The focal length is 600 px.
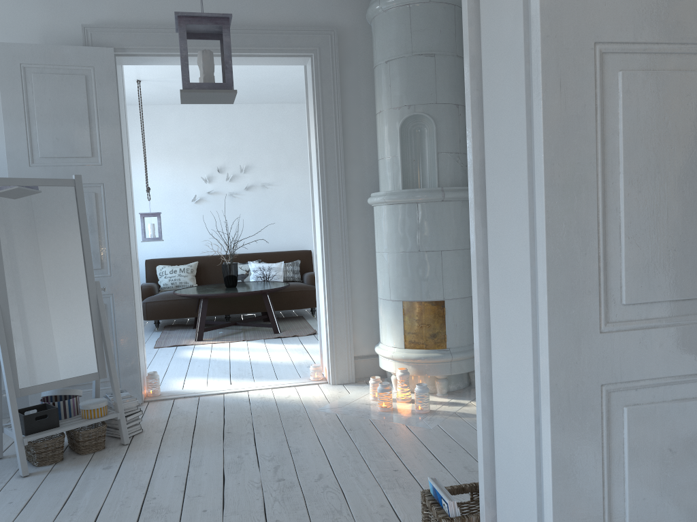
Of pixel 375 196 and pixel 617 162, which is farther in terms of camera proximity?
pixel 375 196

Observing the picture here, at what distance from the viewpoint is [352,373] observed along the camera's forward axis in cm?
435

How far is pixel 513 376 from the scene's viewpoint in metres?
1.45

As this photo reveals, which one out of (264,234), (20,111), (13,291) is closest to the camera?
(13,291)

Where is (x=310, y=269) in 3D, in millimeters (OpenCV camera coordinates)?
(-512, -34, 8039)

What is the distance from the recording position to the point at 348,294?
431cm

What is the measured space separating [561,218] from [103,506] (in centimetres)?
228

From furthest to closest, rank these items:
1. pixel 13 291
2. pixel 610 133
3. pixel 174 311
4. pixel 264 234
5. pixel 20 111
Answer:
pixel 264 234
pixel 174 311
pixel 20 111
pixel 13 291
pixel 610 133

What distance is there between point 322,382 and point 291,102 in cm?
482

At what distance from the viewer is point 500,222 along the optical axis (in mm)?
1468

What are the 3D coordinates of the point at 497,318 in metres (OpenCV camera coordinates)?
(0.38, 0.12, 1.52)

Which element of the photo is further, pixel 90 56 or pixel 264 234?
pixel 264 234

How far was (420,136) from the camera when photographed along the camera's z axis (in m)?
3.93

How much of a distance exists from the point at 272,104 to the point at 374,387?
5.29 m

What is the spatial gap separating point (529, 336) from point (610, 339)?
0.17 m

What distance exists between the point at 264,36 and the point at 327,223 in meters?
1.33

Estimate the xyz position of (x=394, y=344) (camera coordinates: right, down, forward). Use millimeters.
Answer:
(304, 478, 3987)

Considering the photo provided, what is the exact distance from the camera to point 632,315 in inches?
51.5

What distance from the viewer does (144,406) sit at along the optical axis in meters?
4.04

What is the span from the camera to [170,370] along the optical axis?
5056mm

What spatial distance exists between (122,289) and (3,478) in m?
1.38

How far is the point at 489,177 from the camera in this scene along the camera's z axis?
151cm

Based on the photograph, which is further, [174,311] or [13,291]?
[174,311]
